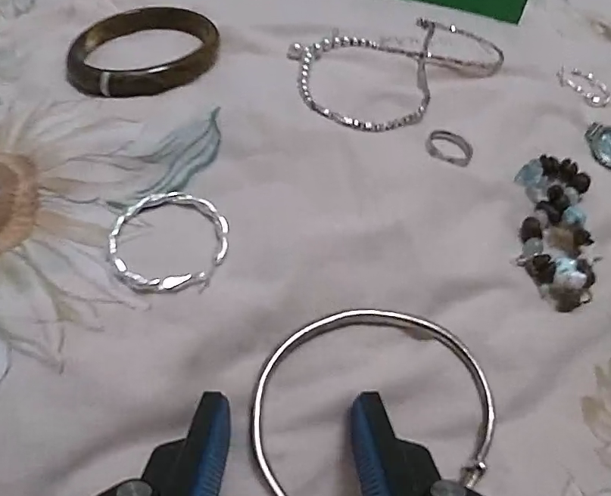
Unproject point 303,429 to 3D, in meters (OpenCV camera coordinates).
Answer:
(0.000, 0.046, 0.113)

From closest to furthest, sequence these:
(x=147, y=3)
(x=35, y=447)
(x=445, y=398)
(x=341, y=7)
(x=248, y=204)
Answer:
(x=35, y=447) → (x=445, y=398) → (x=248, y=204) → (x=147, y=3) → (x=341, y=7)

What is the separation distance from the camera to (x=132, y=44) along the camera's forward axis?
8.06 inches

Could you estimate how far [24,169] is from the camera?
146mm

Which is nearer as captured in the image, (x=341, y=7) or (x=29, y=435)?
(x=29, y=435)

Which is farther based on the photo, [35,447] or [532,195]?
[532,195]

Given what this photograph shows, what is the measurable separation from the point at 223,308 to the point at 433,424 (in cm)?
6.7

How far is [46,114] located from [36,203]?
0.171ft

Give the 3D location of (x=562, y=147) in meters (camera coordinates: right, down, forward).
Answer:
(0.129, -0.052, 0.205)

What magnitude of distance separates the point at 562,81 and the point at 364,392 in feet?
0.808

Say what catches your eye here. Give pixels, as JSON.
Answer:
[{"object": "thin silver hoop bangle", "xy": [450, 346]}]

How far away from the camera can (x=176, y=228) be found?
142 millimetres

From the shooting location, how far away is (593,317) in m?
0.146

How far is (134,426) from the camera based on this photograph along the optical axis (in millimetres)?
105

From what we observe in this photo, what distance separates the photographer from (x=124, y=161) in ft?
0.509

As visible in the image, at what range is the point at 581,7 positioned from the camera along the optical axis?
1.195ft

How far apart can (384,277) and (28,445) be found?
114 millimetres

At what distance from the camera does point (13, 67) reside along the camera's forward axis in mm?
186
